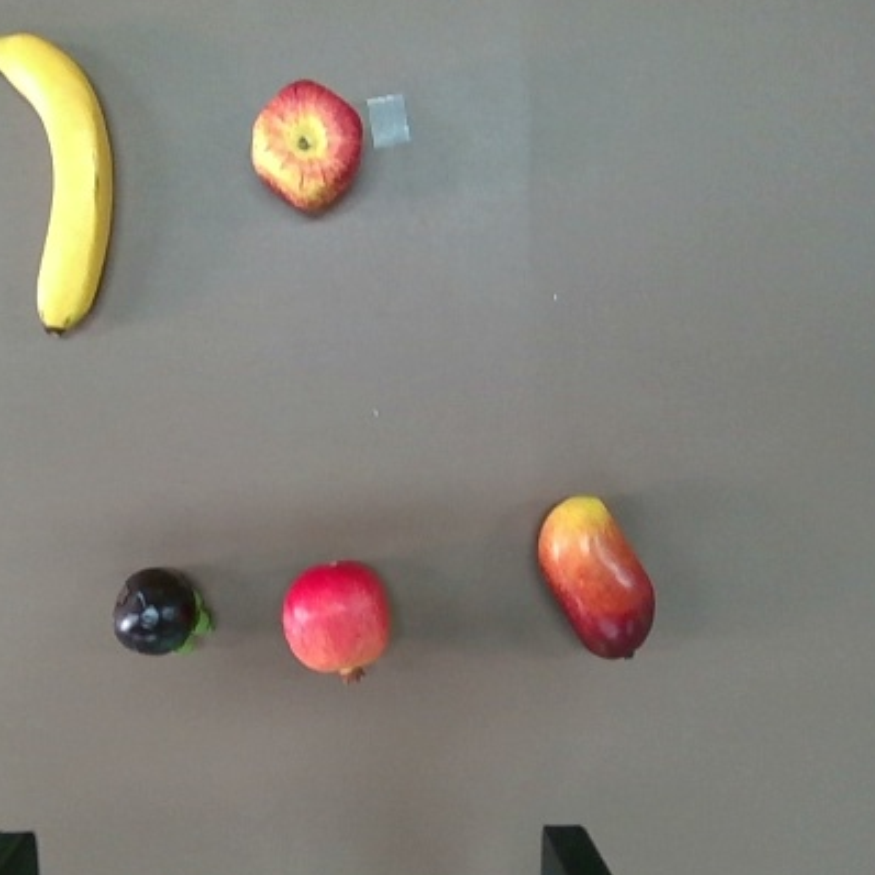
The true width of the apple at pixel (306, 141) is 68 mm.
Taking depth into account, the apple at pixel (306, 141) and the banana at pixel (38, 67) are 179 mm apart.
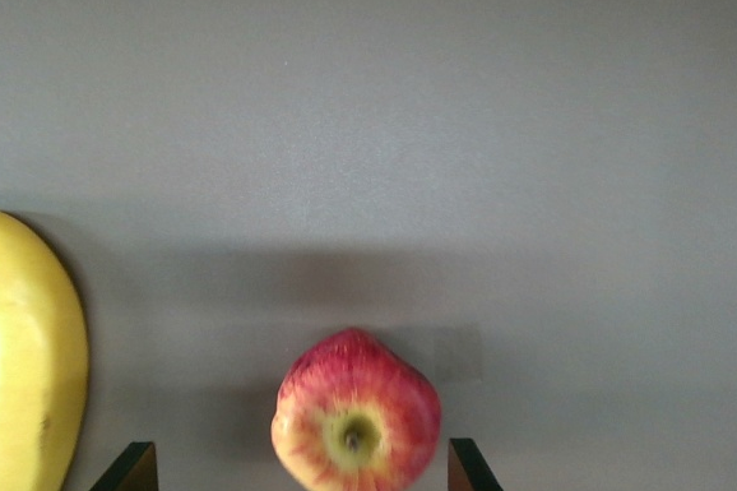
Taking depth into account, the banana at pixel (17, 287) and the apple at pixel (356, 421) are 160 mm apart.
